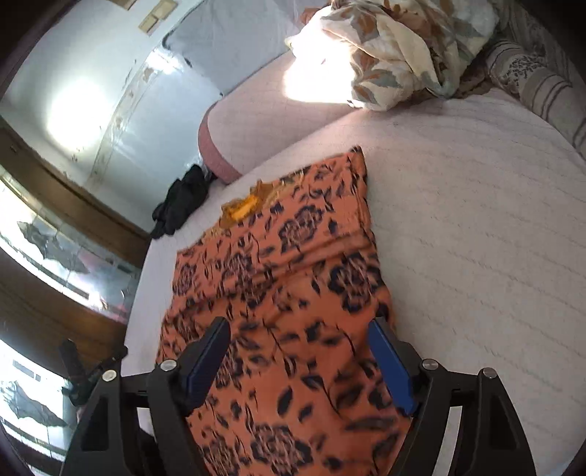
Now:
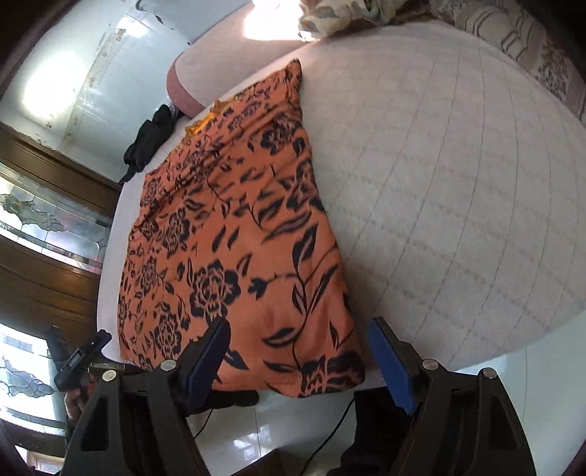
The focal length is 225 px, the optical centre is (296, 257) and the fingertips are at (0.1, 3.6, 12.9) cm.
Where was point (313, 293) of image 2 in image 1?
out of view
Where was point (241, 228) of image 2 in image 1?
[314, 405]
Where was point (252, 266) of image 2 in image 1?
[328, 446]
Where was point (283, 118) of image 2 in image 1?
[359, 261]
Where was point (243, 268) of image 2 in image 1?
[317, 445]
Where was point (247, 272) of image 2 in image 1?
[321, 449]
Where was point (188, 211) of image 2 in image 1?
[240, 347]
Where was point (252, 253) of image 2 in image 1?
[328, 435]
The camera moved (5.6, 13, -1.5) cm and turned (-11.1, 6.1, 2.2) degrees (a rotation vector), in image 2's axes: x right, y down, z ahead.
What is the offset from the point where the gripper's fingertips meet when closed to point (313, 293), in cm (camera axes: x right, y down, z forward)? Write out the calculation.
Same point in image 1: out of view, so can't triangulate
Depth by eye: about 16.1 cm
Right of the camera = (x - centre x) * depth / focal length = (313 - 296) * 16.1 / 225 = 1.2 cm
Down from the camera = (y - centre y) * depth / focal length = (293 - 257) * 16.1 / 225 = 2.6 cm
From the fingertips = (right, down, depth) - fingertips = (1.2, 2.6, 16.1) - (0.1, 3.6, 12.9) = (1.1, -1.0, 3.2) cm
If I closed now, would that point be between the fingertips? no
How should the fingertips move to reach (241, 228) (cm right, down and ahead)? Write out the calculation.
Same point in image 1: (314, 405)
Lens distortion: too large to triangulate
Depth by eye: about 21.4 cm
Right of the camera: about -5.4 cm
Down from the camera: about -2.8 cm
From the fingertips = (right, down, depth) - fingertips = (-5.4, -2.8, 21.4) - (0.1, 3.6, 12.9) = (-5.5, -6.4, 8.5) cm
If I closed now, would that point be between the fingertips? no
